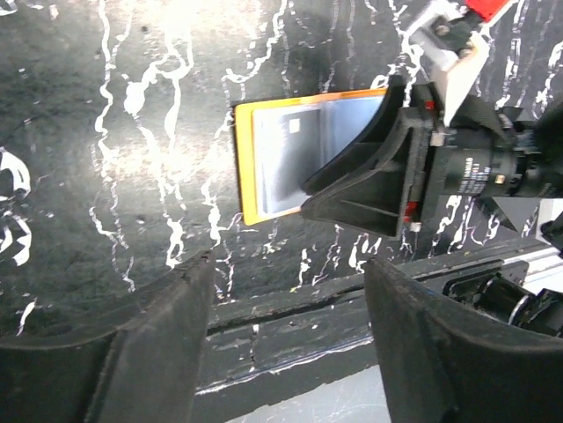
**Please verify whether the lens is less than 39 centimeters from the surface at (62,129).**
Yes

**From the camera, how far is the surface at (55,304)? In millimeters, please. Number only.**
288

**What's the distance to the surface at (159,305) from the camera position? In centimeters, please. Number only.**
9.4

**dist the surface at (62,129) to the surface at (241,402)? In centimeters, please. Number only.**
32.6

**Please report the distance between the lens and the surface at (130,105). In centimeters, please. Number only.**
26.4

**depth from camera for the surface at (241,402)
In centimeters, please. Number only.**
41.6

